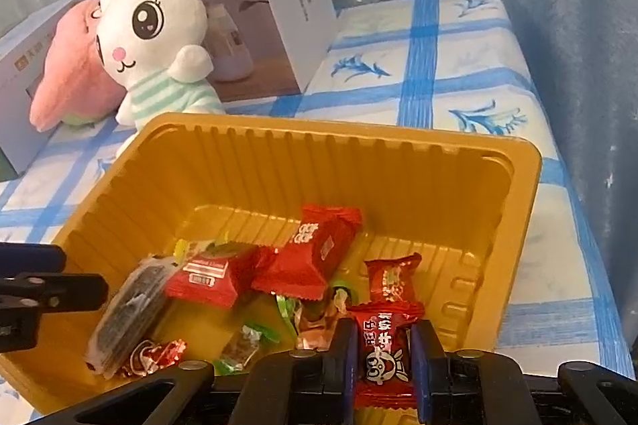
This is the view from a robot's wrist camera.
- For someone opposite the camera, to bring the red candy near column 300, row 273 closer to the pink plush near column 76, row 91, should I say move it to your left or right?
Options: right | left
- right
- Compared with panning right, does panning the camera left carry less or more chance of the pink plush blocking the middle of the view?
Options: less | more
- more
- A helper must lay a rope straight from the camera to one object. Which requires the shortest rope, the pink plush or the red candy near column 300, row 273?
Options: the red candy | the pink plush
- the red candy
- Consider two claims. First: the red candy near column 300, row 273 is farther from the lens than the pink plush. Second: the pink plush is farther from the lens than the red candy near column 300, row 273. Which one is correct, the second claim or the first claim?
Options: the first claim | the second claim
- the second claim
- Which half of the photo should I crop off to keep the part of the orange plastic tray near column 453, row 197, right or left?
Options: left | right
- left
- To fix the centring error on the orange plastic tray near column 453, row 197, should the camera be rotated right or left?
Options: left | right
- right
